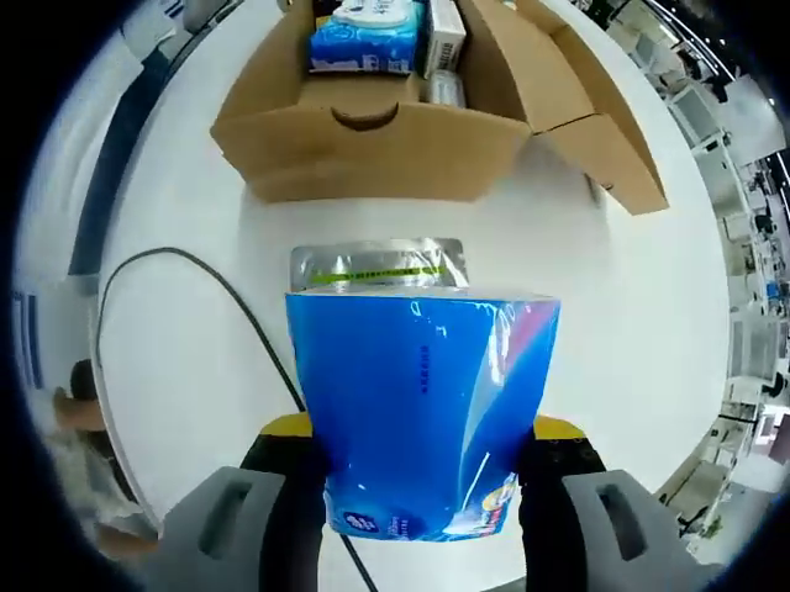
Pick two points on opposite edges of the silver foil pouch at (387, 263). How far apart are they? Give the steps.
Actual span ≈ 11.5 cm
Opposite edges: (288, 266), (465, 261)
Span in pixels = √((465 - 288)² + (266 - 261)²) = 177 px
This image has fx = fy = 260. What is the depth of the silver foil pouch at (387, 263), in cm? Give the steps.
Distance from the camera = focal length · actual span / span in pixels = 260 · 11.5 / 177 = 16.9 cm
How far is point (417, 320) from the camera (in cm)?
6.5
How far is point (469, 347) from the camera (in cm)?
6.6
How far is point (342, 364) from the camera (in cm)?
6.9
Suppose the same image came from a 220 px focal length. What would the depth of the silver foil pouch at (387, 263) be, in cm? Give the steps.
Distance from the camera = focal length · actual span / span in pixels = 220 · 11.5 / 177 = 14.3 cm
